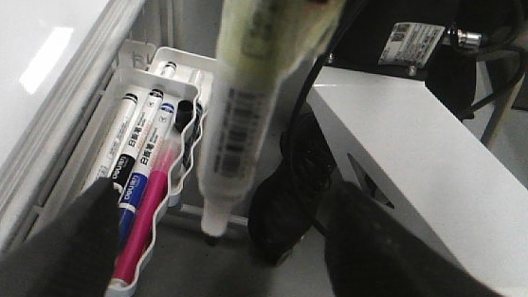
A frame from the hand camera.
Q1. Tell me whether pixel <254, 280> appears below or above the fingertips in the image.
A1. below

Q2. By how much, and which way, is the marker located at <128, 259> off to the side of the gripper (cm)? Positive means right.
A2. -6.7

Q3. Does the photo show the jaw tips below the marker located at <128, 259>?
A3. no

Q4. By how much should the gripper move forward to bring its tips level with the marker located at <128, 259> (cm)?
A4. 17.8

